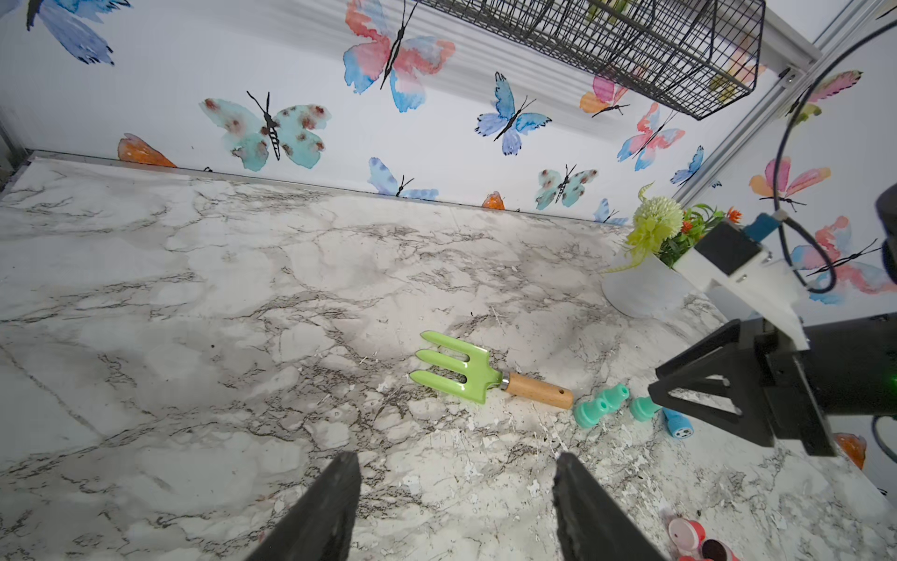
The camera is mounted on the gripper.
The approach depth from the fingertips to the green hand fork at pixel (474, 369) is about 8.9 inches.
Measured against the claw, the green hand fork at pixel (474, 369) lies right.
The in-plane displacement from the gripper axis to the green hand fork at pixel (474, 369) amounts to 1.0 inches right and 6.3 inches down.
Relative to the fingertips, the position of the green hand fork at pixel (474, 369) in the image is higher.
